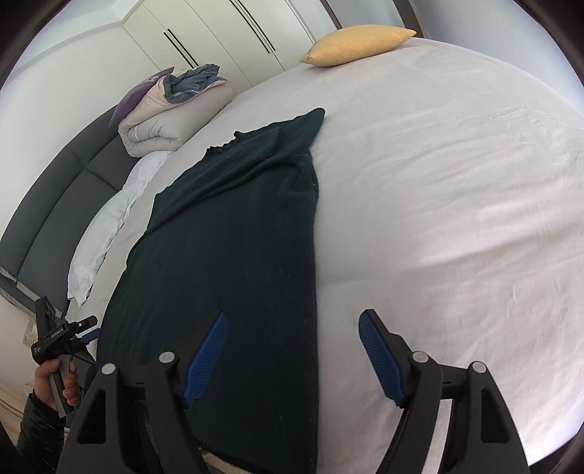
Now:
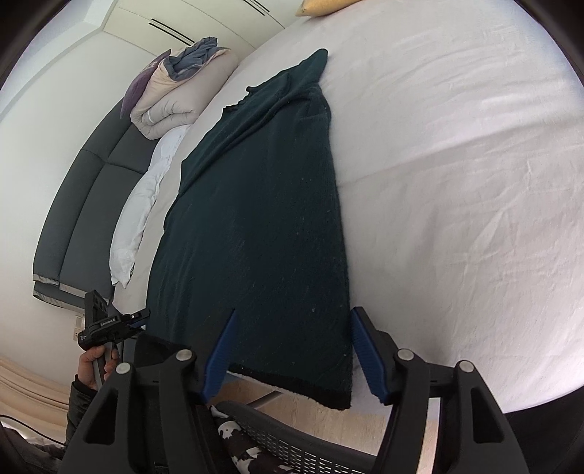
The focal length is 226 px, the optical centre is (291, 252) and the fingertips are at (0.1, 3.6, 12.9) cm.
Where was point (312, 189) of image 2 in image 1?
[289, 284]
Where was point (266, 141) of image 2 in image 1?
[246, 204]
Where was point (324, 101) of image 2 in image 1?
[314, 176]
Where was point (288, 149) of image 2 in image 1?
[268, 225]
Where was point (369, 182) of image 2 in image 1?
[350, 291]
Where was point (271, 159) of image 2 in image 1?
[249, 231]
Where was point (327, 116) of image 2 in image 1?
[315, 196]
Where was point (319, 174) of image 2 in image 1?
[298, 270]
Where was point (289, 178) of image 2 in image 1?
[266, 263]
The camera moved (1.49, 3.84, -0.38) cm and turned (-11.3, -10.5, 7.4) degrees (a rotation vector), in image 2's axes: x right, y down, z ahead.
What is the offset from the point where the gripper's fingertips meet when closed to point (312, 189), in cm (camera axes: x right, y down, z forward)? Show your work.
Match in image 1: (289, 284)
Lens distortion: small
Corrected for the turn = (289, 284) rotated by (11.3, 10.5, -7.4) degrees = (332, 237)
Parallax in y = 237 - 189 = 48 px
Pixels from centre = 237 - 252 = -15 px
Depth = (focal length * move down - pixels from centre * move ahead) / parallax = (226 * 3.84 - (-15) * (-0.38)) / 48 = (867.84 - 5.7) / 48 = 862.14 / 48 = 18.0 cm
Right of the camera ≈ 1.8 cm
Down from the camera ≈ -5.3 cm
From the fingertips = (right, down, depth) - fingertips = (1.8, -5.3, 18.0) - (0.1, 3.6, 12.9) = (1.7, -8.9, 5.1) cm
Between the fingers? no
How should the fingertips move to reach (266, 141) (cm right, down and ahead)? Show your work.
Match in image 1: (246, 204)
Lens distortion: too large to triangulate
Estimated depth ≈ 26.8 cm
Right of the camera ≈ -3.3 cm
Down from the camera ≈ -14.6 cm
From the fingertips = (right, down, depth) - fingertips = (-3.3, -14.6, 26.8) - (0.1, 3.6, 12.9) = (-3.4, -18.2, 13.9) cm
Between the fingers? no
